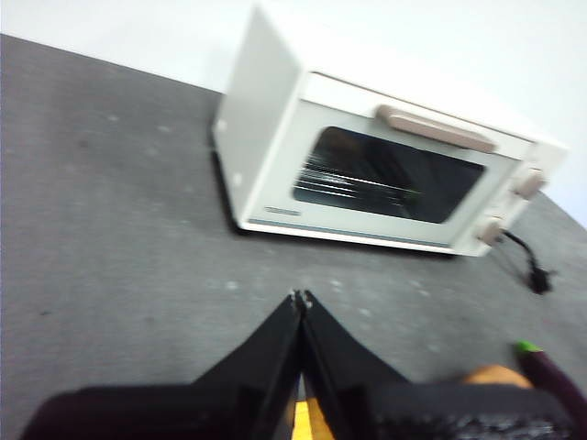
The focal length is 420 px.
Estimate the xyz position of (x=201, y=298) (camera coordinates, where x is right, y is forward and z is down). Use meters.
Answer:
(-0.088, 0.370, 0.069)

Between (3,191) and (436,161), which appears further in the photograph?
(436,161)

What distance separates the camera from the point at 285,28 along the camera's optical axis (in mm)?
402

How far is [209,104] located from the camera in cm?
70.4

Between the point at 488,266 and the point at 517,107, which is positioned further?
the point at 517,107

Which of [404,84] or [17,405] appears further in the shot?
[404,84]

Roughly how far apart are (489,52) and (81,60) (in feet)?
2.422

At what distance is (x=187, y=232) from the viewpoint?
0.430m

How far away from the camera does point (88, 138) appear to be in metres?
0.490

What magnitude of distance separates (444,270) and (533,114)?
1.974ft

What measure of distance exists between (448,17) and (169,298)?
2.315 feet

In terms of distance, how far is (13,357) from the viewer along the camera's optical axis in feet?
0.886

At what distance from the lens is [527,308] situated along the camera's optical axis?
1.933ft

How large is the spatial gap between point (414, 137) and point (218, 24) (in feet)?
1.434

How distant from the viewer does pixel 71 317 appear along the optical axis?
307 millimetres

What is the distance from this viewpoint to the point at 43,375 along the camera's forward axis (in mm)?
269

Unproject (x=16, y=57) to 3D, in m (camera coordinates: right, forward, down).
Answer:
(-0.390, 0.571, -0.225)

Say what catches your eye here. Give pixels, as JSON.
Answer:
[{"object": "oven", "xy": [384, 166]}, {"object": "potato", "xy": [494, 376]}]
